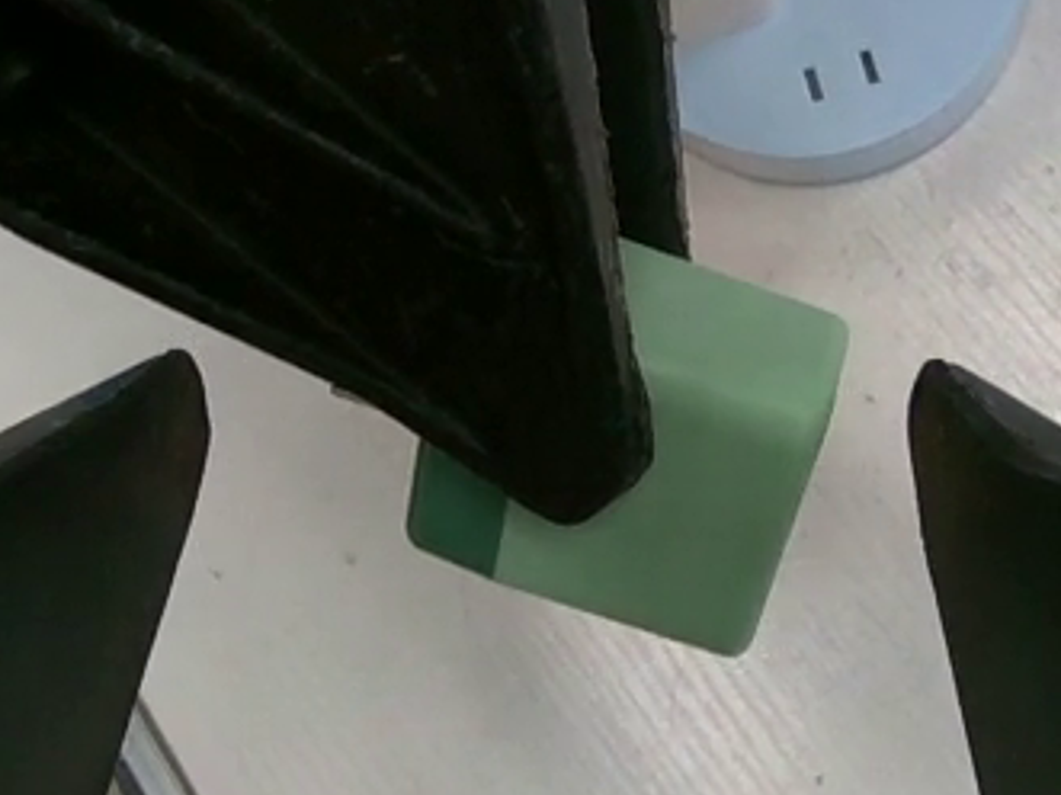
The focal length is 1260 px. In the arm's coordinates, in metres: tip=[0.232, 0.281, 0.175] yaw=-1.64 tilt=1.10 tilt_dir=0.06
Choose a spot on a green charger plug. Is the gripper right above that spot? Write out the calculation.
Green charger plug: at (738, 360)
Going straight down, the gripper lands at: (553, 389)
Error right in the picture ≈ 0.023 m
Error up in the picture ≈ 0.002 m
Picture right, in the arm's axes = (cos(yaw), sin(yaw)) = (cos(-1.64), sin(-1.64)) = (-0.069, -0.998)
Picture up, in the arm's axes = (-sin(yaw), cos(yaw)) = (0.998, -0.069)
Move = error right * picture right + error up * picture up = 0.023 * (-0.069, -0.998) + 0.002 * (0.998, -0.069) = (0.000, -0.023) m
New position = tip + move = (0.232, 0.281) + (0.000, -0.023) = (0.232, 0.258) m
Length of the move = sqrt(0.000^2 + (-0.023)^2) = 0.023 m
Lined up (within 0.02 m)? 0.023 >= 0.02, so no
